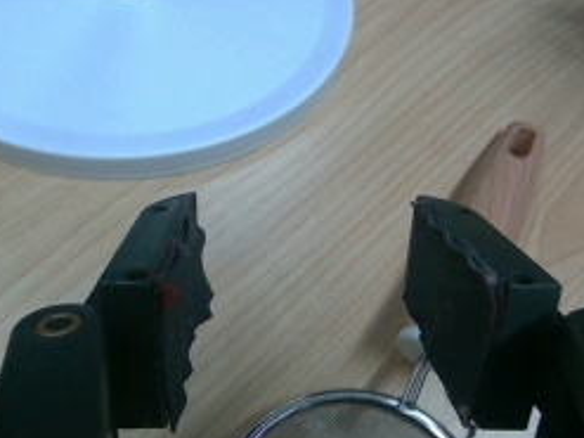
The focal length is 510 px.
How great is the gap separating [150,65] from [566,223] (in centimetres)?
17.8

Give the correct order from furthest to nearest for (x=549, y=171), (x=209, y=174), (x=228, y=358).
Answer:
(x=549, y=171) > (x=209, y=174) > (x=228, y=358)

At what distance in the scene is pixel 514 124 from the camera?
0.218 meters

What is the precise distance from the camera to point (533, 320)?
0.076 metres

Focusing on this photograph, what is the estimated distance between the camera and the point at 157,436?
145 mm

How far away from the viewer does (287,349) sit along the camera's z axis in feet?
0.542

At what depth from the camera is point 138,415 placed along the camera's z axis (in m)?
0.078

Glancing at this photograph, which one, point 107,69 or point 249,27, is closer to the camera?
point 107,69

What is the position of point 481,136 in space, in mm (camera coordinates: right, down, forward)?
(81, -36, 226)

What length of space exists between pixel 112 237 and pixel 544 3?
258mm

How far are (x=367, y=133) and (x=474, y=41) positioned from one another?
0.088 metres

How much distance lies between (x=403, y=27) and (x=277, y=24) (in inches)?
2.63

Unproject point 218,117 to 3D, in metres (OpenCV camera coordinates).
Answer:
(-0.029, -0.039, 0.197)

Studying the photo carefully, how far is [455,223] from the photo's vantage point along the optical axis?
9.4 cm

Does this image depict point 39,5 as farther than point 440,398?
Yes

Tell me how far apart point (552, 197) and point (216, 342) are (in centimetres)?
14.7

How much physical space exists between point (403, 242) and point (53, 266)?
4.87 inches

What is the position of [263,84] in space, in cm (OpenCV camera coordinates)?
(-1.2, -5.5, 21.0)

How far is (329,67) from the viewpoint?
0.720 feet

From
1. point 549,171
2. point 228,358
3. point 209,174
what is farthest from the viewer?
point 549,171

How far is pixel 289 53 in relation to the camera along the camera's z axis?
0.727 feet

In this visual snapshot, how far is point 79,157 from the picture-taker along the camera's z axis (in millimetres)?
176

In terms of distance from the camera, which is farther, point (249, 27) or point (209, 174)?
point (249, 27)
